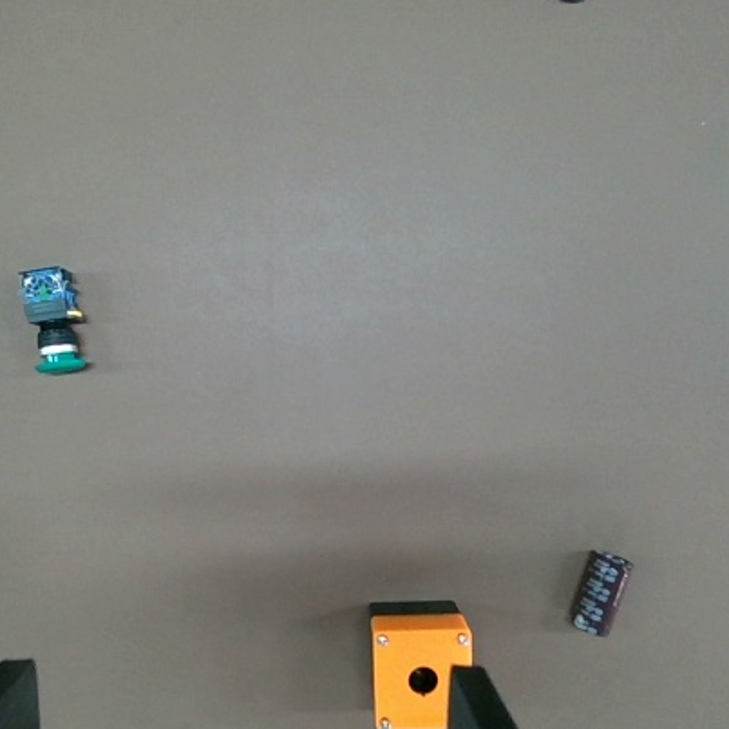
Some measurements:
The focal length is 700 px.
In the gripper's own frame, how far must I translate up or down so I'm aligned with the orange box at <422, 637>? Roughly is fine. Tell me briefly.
Move the gripper 14 centimetres down.
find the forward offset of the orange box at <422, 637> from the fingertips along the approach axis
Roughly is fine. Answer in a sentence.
Depth-wise, along the approach, the orange box at <422, 637> lies in front of the fingers by 34 centimetres.
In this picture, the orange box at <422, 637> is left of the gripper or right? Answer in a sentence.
To line up with the orange box at <422, 637>, the gripper must shift right.
